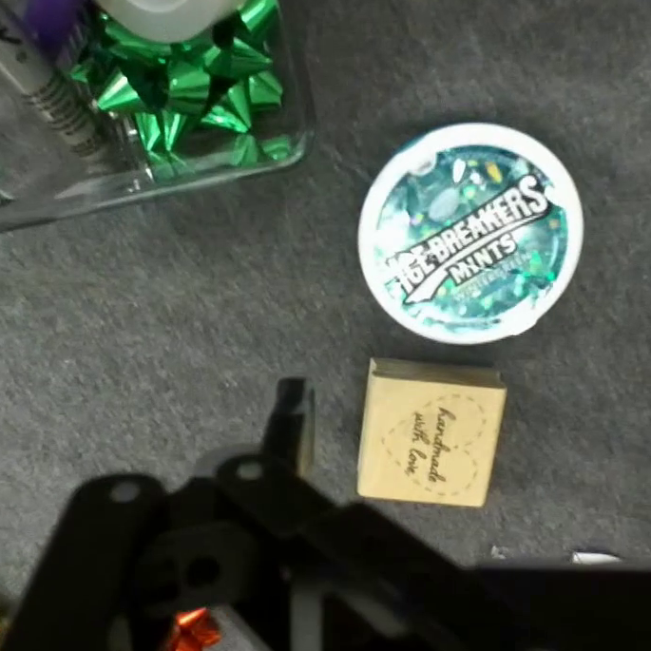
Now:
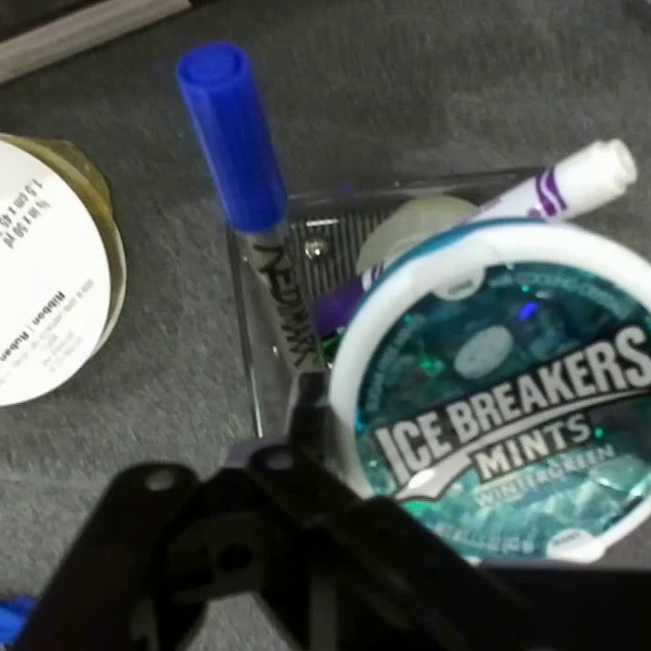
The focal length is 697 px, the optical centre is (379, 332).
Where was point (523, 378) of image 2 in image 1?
moved
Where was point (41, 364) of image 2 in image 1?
out of view
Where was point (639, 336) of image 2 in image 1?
moved
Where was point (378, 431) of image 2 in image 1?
moved
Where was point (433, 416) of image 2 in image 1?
moved
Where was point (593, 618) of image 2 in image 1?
on the gripper
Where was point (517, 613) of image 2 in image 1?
on the gripper
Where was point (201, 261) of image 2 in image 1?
out of view
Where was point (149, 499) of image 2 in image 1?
on the gripper
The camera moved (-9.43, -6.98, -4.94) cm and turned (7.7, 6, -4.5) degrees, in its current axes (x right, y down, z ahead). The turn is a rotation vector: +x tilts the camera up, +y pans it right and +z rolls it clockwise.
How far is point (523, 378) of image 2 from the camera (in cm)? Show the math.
In image 1: it moved, so can't triangulate
Depth ~ 14.0 cm
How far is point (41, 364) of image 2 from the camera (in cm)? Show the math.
In image 1: out of view, so can't triangulate
Depth ~ 26.2 cm
